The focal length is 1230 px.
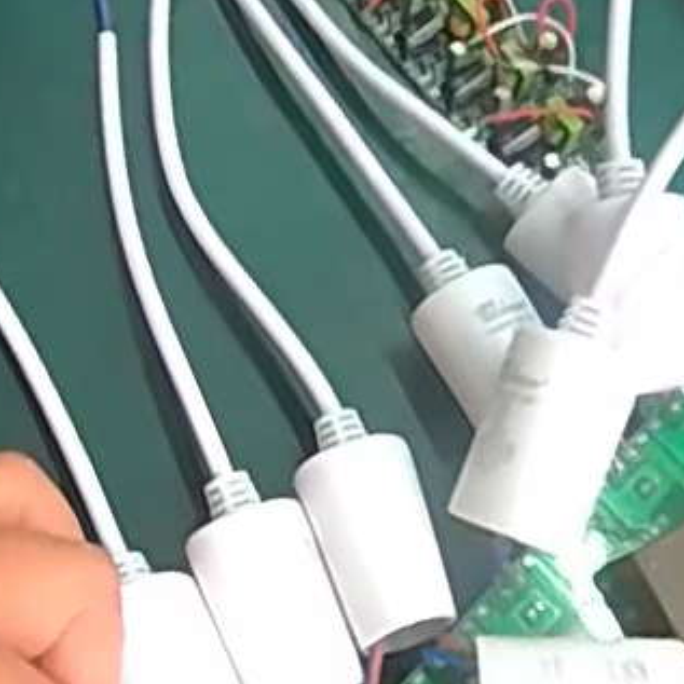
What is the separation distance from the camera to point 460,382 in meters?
0.290

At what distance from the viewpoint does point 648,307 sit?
0.267m

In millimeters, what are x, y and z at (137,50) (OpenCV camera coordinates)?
(-55, -79, 327)

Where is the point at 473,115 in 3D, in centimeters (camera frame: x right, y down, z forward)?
(3.5, -6.1, 33.0)

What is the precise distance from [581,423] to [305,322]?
3.16 inches

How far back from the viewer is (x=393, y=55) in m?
0.339

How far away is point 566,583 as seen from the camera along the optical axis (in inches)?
10.98

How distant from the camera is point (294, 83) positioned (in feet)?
1.117

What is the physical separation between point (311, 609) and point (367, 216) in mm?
106

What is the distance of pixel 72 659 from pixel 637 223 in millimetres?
148

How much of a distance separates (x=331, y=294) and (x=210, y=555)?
2.96 inches

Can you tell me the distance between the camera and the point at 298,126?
330mm

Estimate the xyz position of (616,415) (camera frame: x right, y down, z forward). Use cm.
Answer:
(5.7, 1.5, 25.8)

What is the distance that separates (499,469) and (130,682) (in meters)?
0.086

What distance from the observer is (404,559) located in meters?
0.265

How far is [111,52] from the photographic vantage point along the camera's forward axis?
0.329 m

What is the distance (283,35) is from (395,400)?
0.112 meters

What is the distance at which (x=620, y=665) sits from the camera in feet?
0.808
